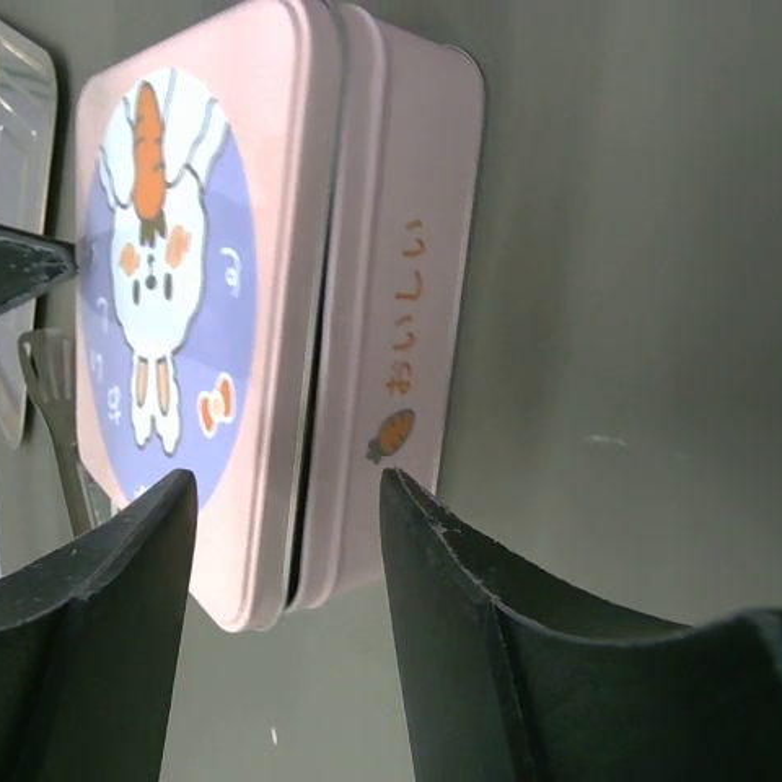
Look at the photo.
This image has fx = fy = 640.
A hand reaching in from which edge of the photo is less likely to knock the lid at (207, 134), right or left?
1: right
2: left

1

Is the claim 'the lid is not on the right side of the photo' correct?
1: yes
2: no

1

